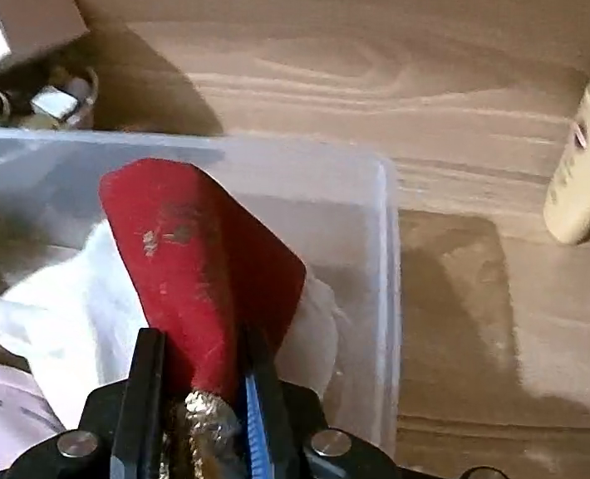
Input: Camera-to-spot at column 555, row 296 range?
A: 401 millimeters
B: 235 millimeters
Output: B
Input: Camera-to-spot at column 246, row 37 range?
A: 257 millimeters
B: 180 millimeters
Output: A
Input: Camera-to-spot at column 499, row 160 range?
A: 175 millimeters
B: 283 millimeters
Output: B
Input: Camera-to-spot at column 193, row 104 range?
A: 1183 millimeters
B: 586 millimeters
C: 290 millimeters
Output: C
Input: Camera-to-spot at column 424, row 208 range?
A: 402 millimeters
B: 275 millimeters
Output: B
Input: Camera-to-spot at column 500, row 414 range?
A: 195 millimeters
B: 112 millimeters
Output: A
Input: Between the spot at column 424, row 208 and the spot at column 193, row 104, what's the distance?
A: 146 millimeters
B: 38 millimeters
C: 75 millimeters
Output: A
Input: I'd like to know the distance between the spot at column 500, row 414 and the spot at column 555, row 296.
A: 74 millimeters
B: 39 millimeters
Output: A
